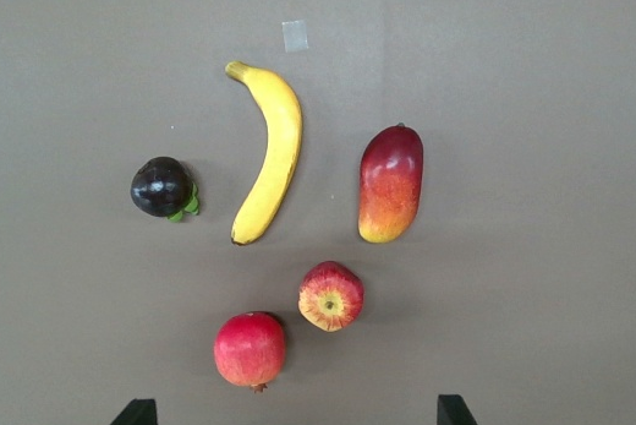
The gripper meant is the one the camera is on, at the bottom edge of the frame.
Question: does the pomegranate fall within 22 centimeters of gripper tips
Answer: No.

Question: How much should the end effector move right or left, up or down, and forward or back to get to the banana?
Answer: Left by 4.8 centimeters, up by 16.8 centimeters, forward by 33.0 centimeters.

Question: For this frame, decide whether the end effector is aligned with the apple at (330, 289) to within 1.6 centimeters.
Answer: No.

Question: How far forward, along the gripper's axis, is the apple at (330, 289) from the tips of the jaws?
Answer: About 31.5 centimeters.

